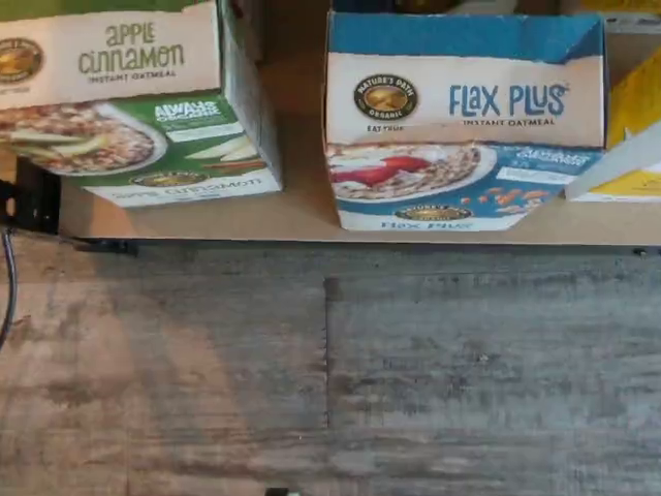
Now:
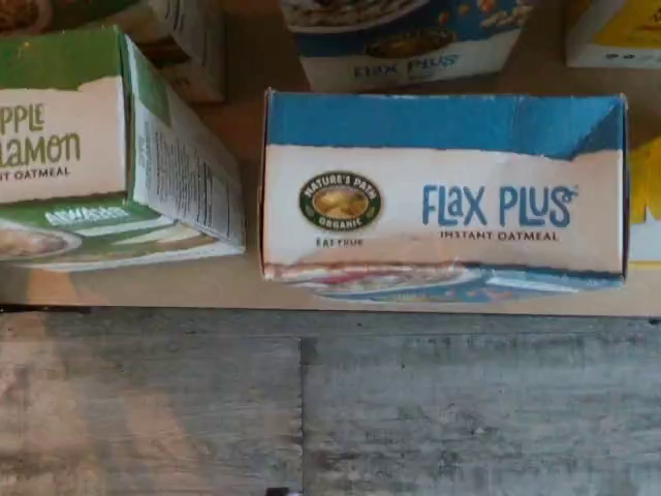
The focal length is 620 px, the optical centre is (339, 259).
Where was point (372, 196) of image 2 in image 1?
[410, 94]
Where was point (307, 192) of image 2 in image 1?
[360, 90]
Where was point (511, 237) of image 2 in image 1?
[519, 123]
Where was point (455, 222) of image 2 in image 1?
[475, 113]
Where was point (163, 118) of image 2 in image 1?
[238, 43]
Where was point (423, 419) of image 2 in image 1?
[434, 348]
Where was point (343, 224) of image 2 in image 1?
[388, 115]
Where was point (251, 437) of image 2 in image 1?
[281, 366]
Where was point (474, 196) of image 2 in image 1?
[490, 93]
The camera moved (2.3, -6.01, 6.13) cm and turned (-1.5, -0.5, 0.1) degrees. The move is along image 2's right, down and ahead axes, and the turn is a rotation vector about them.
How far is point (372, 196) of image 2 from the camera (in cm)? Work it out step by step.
In image 1: (410, 94)
Lens distortion: small
Corrected for the turn = (410, 94) rotated by (1.5, 0.5, -0.1) degrees = (416, 76)
Disparity in y = 76 − 196 = -120 px
Pixels from centre = 76 − 259 = -183 px
Depth = (focal length × move down − pixels from centre × move ahead) ÷ disparity = (620 × (-6.01) − (-183) × 6.13) ÷ (-120) = (-3726.2 − (-1121.79)) ÷ (-120) = -2604.41 ÷ (-120) = 21.7 cm
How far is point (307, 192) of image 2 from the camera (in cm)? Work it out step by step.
In image 1: (360, 90)
Lens distortion: small
Corrected for the turn = (360, 90) rotated by (1.5, 0.5, -0.1) degrees = (365, 72)
Disparity in y = 72 − 192 = -120 px
Pixels from centre = 72 − 259 = -187 px
Depth = (focal length × move down − pixels from centre × move ahead) ÷ disparity = (620 × (-6.01) − (-187) × 6.13) ÷ (-120) = (-3726.2 − (-1146.31)) ÷ (-120) = -2579.89 ÷ (-120) = 21.5 cm
